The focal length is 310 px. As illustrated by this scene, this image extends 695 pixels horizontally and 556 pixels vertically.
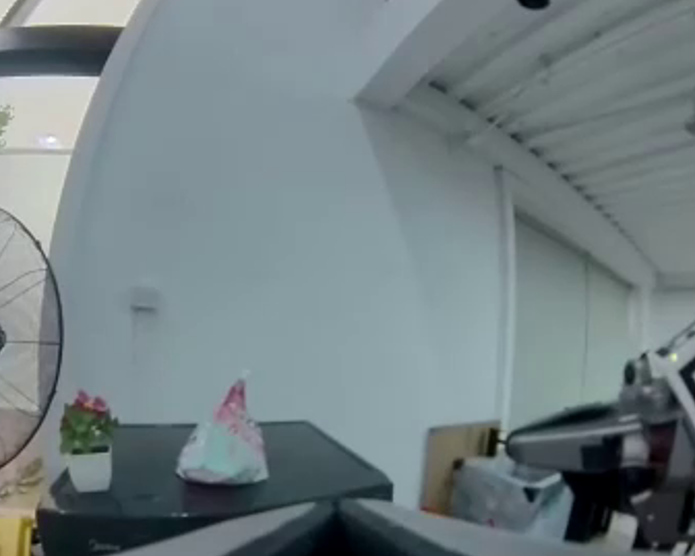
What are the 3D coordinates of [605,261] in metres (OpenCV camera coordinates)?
(2.983, -0.324, 3.173)

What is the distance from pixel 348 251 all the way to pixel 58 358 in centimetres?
111.3

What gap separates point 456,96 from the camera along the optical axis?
175.9 centimetres

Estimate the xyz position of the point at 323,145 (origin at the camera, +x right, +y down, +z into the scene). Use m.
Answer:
(-0.101, -0.605, 1.415)

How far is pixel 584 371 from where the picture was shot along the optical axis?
2588 millimetres

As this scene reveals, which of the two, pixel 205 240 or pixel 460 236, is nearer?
pixel 205 240

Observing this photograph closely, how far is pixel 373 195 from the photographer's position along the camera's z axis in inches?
58.68

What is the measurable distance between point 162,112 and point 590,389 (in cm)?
395.5

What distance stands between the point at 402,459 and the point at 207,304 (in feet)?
3.717

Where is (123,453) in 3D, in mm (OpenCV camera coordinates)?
(-458, 339, 470)

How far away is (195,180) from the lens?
1124 millimetres

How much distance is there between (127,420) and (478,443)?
5.770ft

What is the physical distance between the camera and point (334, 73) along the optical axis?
1.527 metres

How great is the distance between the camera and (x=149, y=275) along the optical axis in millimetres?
989

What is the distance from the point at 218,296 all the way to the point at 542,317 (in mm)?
2341

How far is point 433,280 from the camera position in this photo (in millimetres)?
1583

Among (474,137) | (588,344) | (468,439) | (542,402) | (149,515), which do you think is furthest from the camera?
(588,344)

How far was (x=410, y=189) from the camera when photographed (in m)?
1.616

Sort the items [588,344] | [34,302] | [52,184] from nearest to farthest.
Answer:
[34,302]
[52,184]
[588,344]

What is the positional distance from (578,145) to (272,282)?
7.418 feet

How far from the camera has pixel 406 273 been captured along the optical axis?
1.504 m

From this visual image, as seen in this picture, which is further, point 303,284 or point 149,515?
point 303,284
